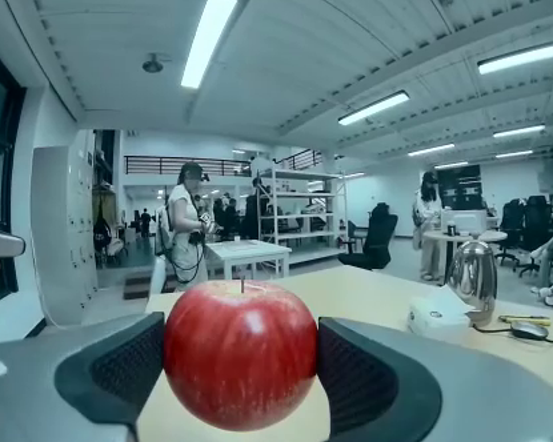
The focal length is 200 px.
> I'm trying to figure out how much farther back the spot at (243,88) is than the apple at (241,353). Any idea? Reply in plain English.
2.45m more distance.
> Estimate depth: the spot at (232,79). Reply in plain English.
It's about 2.27m away.
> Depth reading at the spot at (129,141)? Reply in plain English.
Its depth is about 4.23m.
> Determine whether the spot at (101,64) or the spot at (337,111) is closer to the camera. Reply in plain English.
It looks like the spot at (101,64) is nearer.
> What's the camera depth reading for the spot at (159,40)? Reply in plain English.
Looks like 1.37m.
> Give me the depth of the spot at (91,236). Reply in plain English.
I'd say 1.96m.
